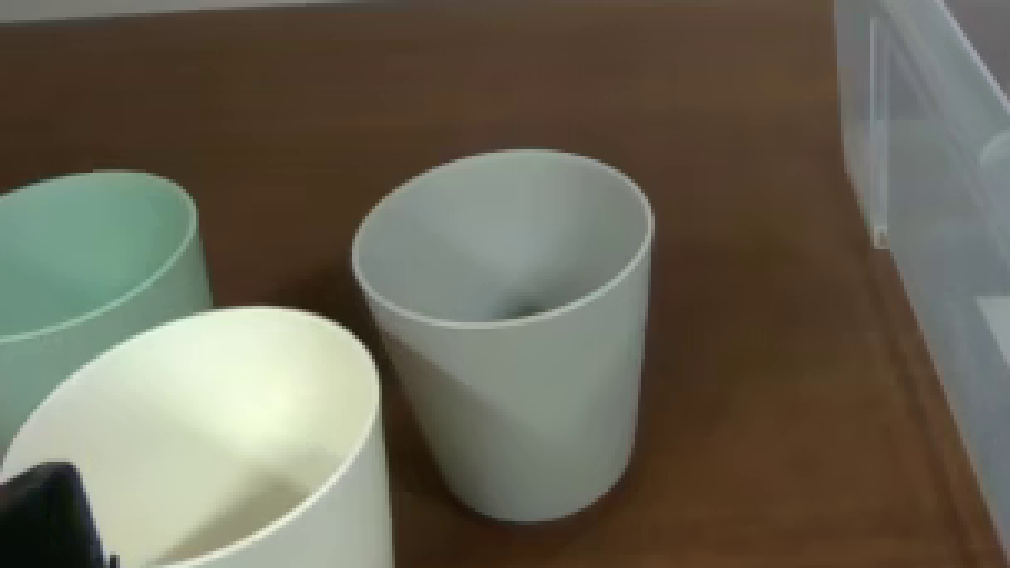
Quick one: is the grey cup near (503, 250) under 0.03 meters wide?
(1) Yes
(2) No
(2)
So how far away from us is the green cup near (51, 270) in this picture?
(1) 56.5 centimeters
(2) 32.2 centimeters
(2)
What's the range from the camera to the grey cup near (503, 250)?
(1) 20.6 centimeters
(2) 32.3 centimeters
(2)
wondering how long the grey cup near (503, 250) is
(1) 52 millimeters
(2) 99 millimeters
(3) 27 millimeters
(2)
